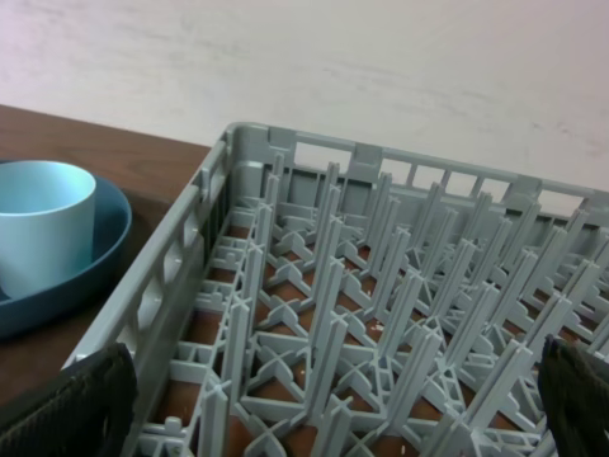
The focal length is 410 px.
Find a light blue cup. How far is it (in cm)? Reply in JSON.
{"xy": [24, 198], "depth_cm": 29.2}
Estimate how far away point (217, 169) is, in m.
0.366
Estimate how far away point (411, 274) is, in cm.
27.7
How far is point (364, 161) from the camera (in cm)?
44.8
